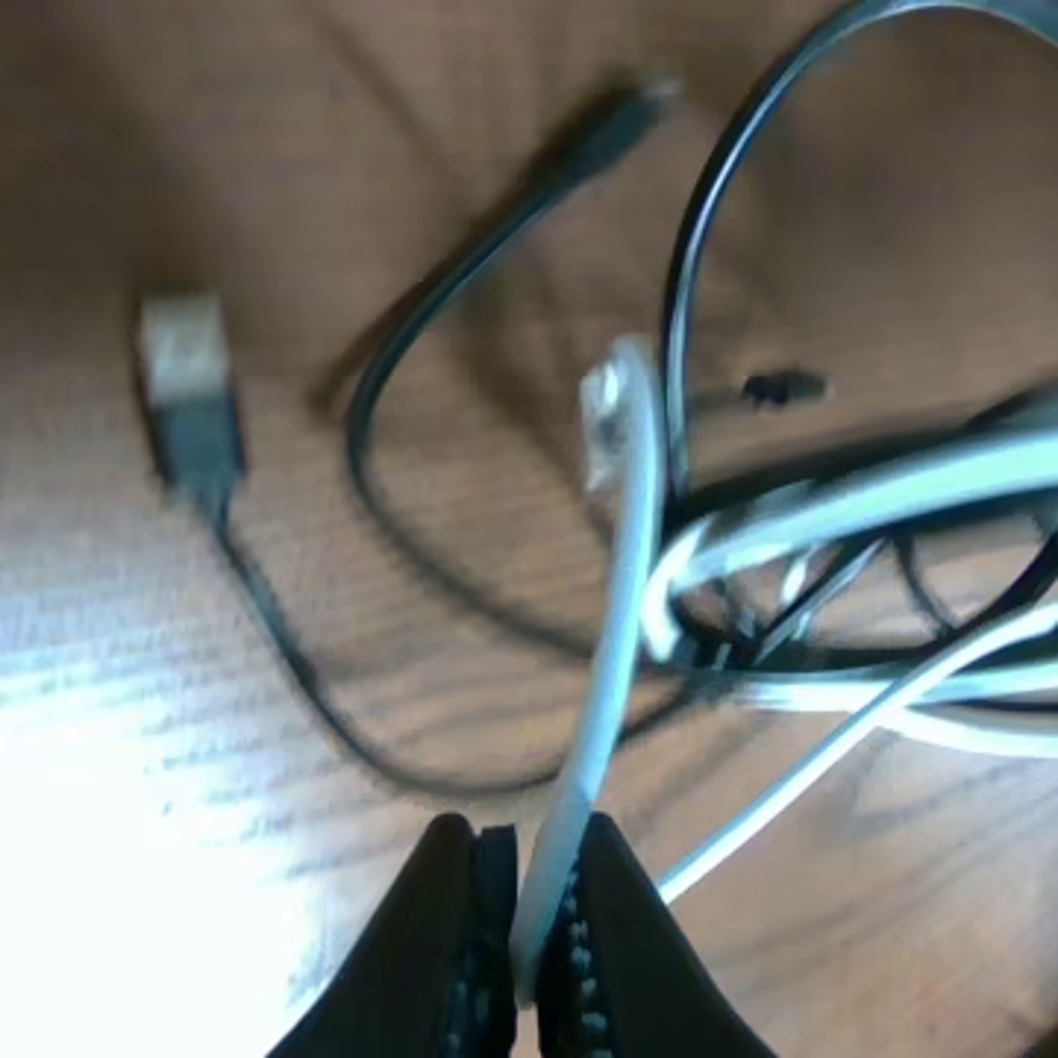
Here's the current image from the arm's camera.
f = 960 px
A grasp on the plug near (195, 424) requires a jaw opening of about 1.4 cm.
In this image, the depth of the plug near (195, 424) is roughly 15.6 cm.
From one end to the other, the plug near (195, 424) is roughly 3.6 cm.
